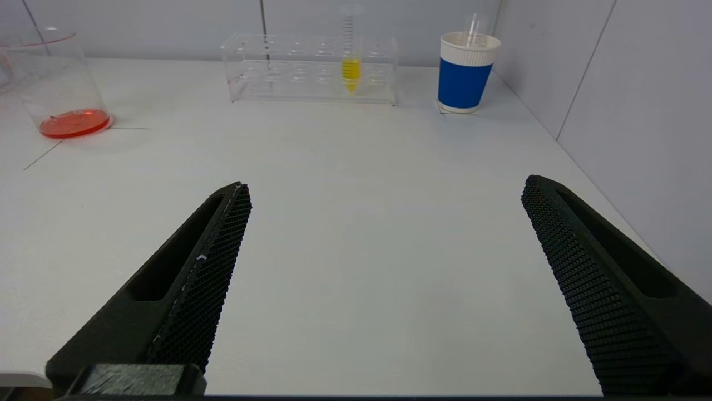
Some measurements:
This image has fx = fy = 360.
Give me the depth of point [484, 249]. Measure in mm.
Estimated at 297 millimeters.
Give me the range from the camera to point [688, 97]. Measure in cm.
It's about 27.1 centimeters away.
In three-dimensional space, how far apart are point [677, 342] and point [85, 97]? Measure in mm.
It comes to 536 millimeters.
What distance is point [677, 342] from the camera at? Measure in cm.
About 6.5 centimeters from the camera.
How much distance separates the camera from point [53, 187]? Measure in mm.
Approximately 347 millimeters.
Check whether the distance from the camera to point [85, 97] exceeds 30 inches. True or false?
false
